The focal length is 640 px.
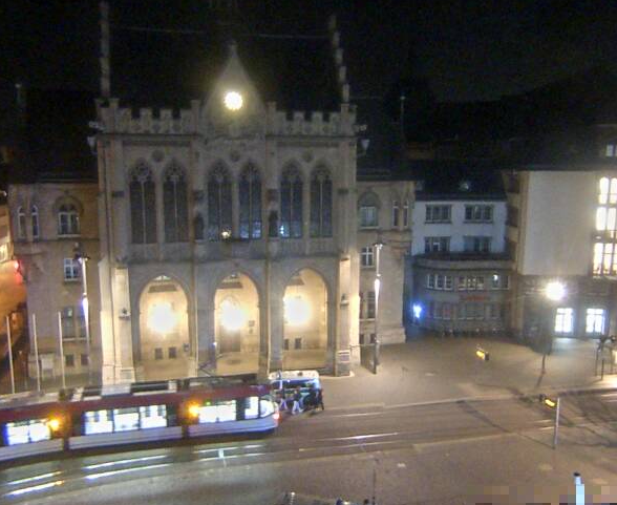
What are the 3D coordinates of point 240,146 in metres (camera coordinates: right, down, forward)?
(-4.60, -7.19, 43.33)

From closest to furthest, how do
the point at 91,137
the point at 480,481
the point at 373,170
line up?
the point at 480,481 < the point at 91,137 < the point at 373,170

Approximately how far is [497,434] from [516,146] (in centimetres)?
2827

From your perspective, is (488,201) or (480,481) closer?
(480,481)

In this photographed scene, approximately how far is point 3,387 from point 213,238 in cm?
1736

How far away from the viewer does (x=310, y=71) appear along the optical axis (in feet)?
159

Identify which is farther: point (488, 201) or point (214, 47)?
point (488, 201)

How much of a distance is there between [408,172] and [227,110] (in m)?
16.2

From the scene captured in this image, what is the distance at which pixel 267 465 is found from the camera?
33042 mm

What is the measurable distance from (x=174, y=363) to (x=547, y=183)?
110 ft

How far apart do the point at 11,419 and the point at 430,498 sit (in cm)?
2129

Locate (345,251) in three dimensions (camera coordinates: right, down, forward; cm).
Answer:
(269, -7, 4624)

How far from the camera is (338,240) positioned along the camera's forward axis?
46.0m

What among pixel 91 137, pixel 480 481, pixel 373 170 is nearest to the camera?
pixel 480 481

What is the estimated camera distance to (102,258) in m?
42.8

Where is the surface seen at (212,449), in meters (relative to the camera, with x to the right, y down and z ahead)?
(-5.23, 10.74, 34.56)

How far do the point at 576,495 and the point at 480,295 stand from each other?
116ft

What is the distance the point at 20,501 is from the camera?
96.2 feet

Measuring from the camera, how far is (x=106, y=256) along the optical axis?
140 ft

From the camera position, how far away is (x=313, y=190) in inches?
1801

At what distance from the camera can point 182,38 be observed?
47257mm

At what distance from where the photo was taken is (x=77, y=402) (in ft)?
109

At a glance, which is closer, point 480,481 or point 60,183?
point 480,481
